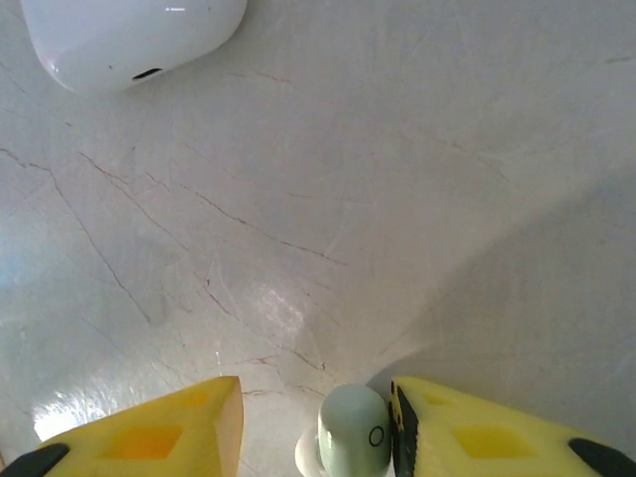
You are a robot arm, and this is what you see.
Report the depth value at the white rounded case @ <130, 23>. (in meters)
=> Approximately 0.090 meters
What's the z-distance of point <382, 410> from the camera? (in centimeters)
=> Approximately 8.8 centimeters
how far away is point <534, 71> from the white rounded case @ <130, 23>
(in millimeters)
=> Approximately 82 millimeters
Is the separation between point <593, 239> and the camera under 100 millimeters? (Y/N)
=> Y
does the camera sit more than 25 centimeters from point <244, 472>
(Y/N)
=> N
